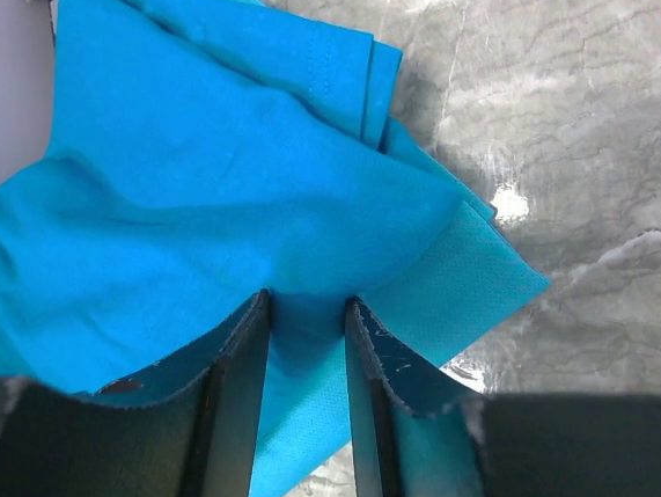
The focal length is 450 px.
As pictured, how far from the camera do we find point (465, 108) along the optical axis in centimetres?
17.4

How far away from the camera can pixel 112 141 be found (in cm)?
19.5

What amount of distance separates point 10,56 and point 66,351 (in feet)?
0.677

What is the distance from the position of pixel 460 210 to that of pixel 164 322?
0.403 feet

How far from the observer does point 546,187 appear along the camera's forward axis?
16.6 centimetres

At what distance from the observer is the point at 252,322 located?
12.0cm

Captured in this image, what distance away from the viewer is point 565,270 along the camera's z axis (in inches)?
6.55

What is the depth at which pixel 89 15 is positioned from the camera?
0.188 m

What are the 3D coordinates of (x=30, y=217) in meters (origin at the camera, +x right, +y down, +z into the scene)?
(-0.141, -0.015, 0.210)

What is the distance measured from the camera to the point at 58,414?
1.58 inches

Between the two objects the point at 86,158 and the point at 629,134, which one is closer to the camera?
the point at 629,134

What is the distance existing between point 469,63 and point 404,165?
2.38 inches

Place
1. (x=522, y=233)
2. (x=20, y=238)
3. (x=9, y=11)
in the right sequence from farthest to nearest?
(x=9, y=11), (x=20, y=238), (x=522, y=233)

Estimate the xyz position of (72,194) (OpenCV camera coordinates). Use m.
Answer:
(-0.119, -0.025, 0.206)

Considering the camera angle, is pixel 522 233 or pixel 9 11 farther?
pixel 9 11

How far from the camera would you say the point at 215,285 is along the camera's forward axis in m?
0.170

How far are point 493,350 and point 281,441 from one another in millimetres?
91

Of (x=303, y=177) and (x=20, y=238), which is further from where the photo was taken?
(x=20, y=238)

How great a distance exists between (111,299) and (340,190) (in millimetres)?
115

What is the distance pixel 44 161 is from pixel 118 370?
0.108 m

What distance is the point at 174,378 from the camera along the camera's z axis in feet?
0.259

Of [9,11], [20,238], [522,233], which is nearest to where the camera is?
[522,233]

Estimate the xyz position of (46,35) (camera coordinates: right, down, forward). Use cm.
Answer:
(-19.2, -14.4, 30.1)
